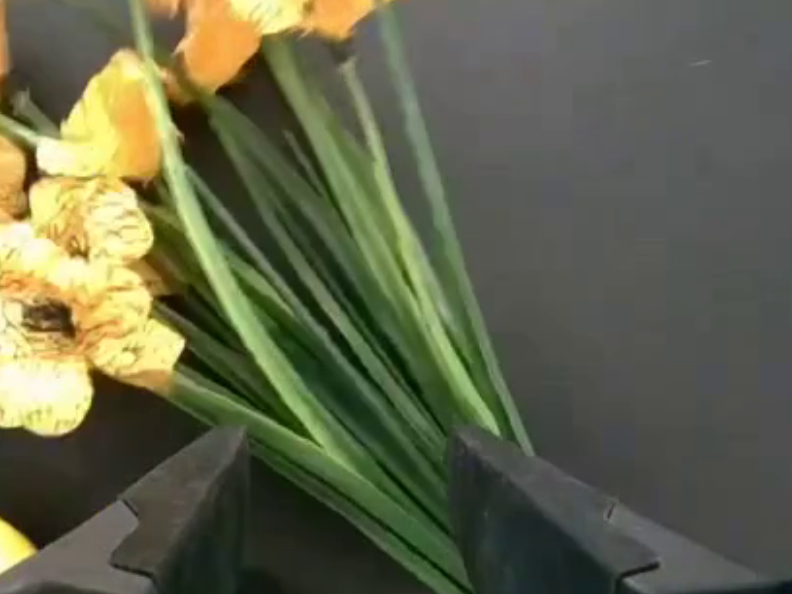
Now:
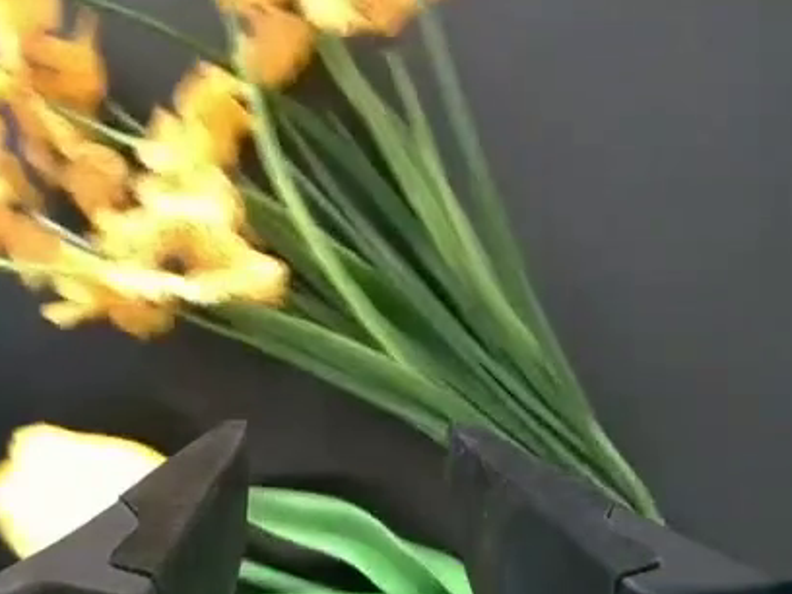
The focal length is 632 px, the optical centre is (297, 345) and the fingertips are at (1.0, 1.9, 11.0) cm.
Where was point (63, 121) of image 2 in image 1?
out of view
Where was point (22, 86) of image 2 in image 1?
out of view
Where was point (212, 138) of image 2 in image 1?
[121, 139]
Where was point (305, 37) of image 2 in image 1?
[251, 36]
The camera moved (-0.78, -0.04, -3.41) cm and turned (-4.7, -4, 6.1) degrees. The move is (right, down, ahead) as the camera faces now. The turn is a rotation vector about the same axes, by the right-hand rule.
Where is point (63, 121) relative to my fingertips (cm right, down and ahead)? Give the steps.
In image 1: out of view, so can't triangulate
Depth ~ 13.9 cm
Right of the camera = (x - centre x) * depth / focal length = (63 - 297) * 13.9 / 632 = -5.1 cm
Down from the camera = (y - centre y) * depth / focal length = (121 - 345) * 13.9 / 632 = -4.9 cm
Offset = (right, down, depth) - fingertips = (-5.1, -4.9, 13.9) - (1.0, 1.9, 11.0) = (-6.1, -6.8, 2.9) cm
Between the fingers? no
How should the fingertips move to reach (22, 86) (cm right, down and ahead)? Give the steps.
In image 1: out of view, so can't triangulate
Depth ~ 13.5 cm
Right of the camera = (x - centre x) * depth / focal length = (22 - 297) * 13.5 / 632 = -5.9 cm
Down from the camera = (y - centre y) * depth / focal length = (86 - 345) * 13.5 / 632 = -5.5 cm
Offset = (right, down, depth) - fingertips = (-5.9, -5.5, 13.5) - (1.0, 1.9, 11.0) = (-6.9, -7.4, 2.5) cm
Between the fingers? no
